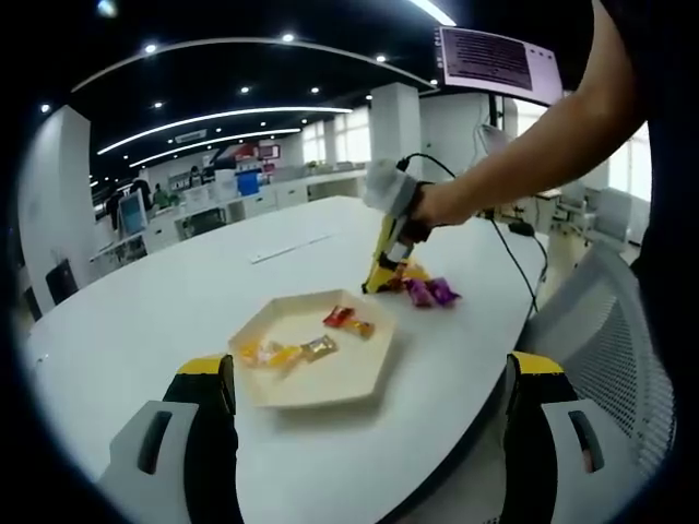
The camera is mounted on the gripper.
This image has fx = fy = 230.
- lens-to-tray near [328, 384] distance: 9 inches.
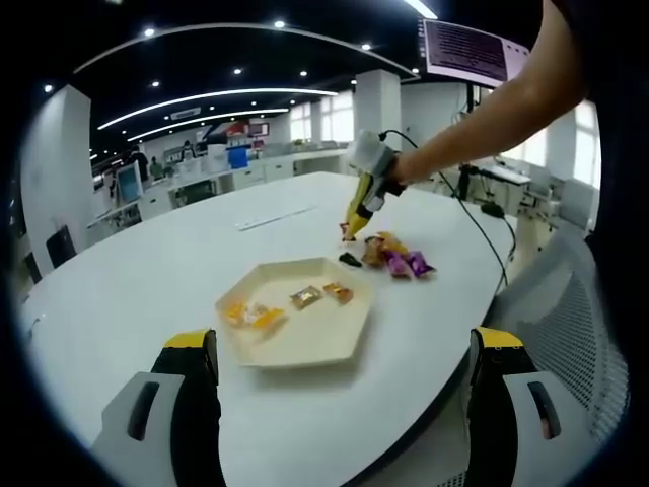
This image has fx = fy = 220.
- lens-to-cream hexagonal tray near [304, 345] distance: 9 inches.
